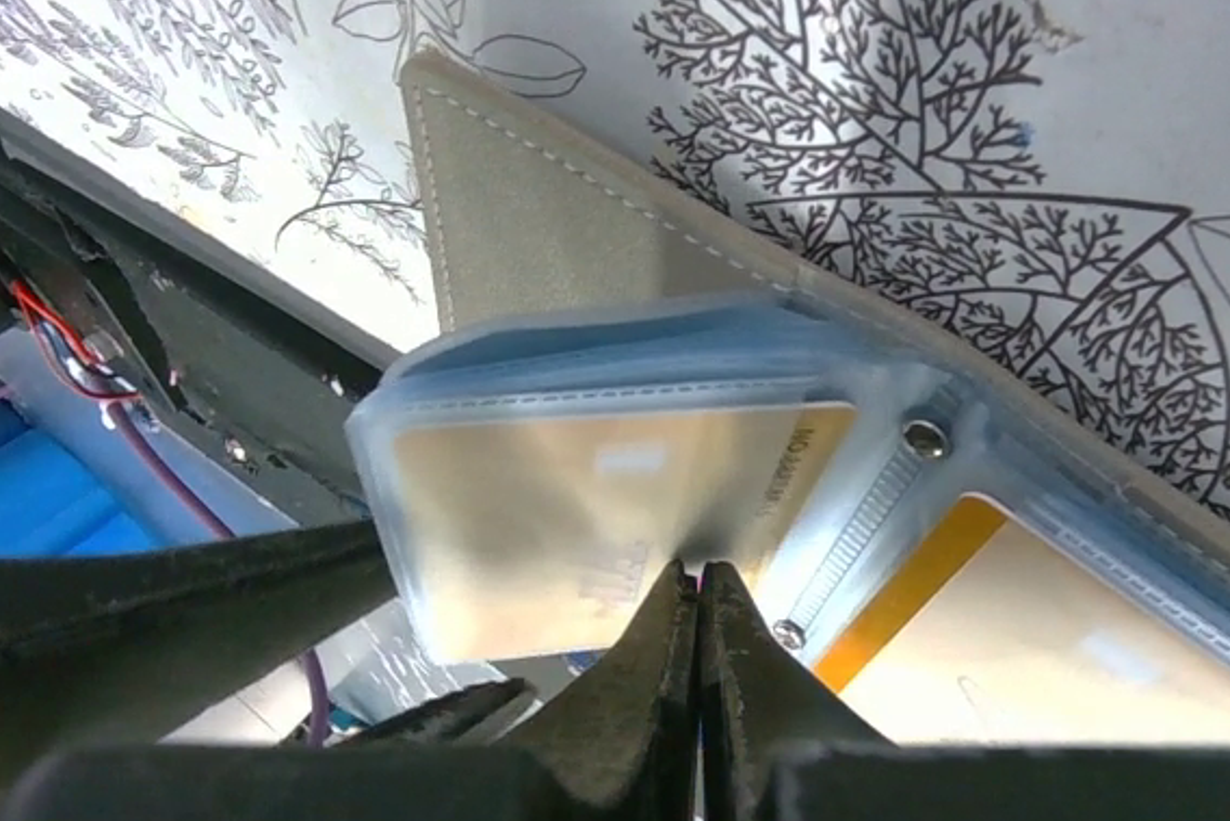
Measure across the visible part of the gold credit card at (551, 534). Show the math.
Real span: about 5.3 cm
Edge pixels: (403, 547), (795, 514)
Span in the image = sqrt((795 - 403)^2 + (547 - 514)^2) = 393 px
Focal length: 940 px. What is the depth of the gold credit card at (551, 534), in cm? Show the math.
Depth = focal length * real span / span in the image = 940 * 5.3 / 393 = 12.7 cm
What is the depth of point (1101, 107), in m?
0.082
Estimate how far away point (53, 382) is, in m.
0.516
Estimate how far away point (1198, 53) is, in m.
0.074
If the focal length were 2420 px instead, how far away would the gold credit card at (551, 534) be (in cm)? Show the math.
Depth = focal length * real span / span in the image = 2420 * 5.3 / 393 = 32.6 cm
